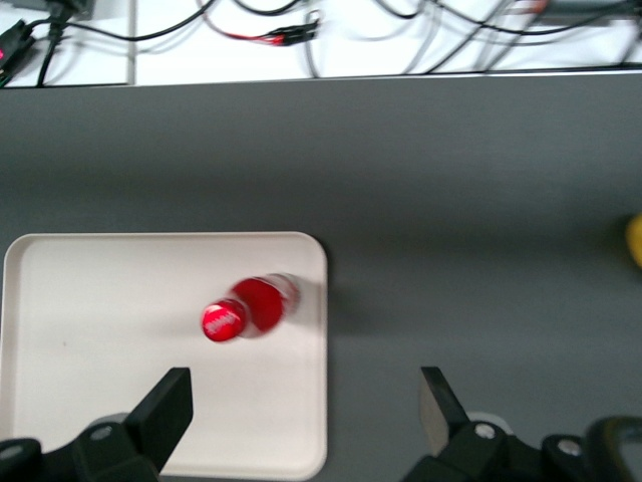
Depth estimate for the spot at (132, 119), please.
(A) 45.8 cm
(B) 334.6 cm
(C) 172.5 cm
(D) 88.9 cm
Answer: (A)
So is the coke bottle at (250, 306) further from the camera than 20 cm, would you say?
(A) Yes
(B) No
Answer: (A)
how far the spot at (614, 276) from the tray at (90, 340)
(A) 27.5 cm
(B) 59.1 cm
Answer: (B)
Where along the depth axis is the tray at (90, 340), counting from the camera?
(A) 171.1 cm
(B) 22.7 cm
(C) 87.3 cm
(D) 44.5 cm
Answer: (D)
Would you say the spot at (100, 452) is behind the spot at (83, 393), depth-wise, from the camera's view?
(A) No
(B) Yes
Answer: (A)
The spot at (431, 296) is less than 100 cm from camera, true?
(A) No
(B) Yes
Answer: (B)
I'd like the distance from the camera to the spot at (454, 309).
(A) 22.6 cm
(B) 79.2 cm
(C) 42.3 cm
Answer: (C)
